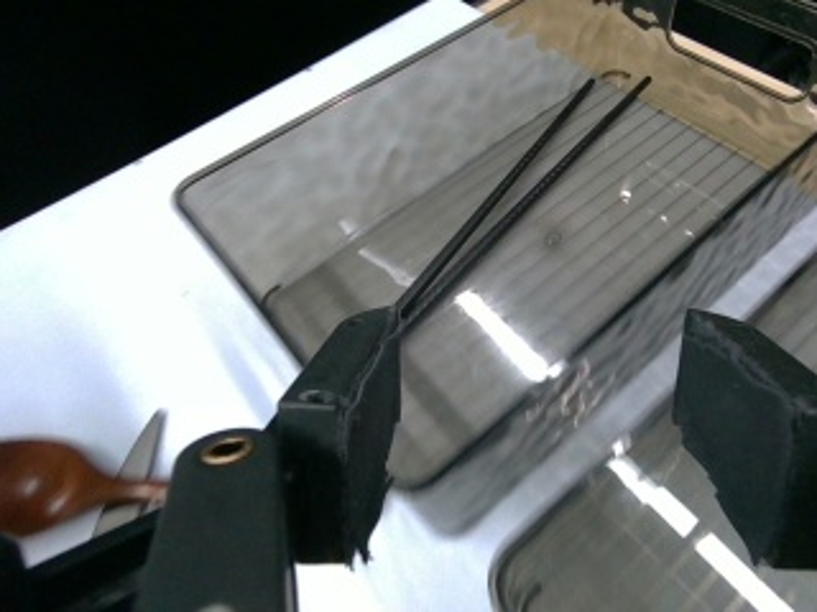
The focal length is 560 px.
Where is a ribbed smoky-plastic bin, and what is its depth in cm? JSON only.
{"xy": [325, 210], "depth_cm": 26.8}
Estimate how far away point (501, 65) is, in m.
0.29
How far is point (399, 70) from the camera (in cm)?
24.7
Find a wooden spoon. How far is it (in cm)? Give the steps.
Position in the image: (21, 483)
Edge pixels: (54, 442), (54, 524)
Size in pixels = 524 − 442 = 82 px
Real size ≈ 3.2 cm
Distance = focal length × real size ÷ size in pixels = 560 × 3.2 ÷ 82 = 21.9 cm
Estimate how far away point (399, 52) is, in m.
0.38
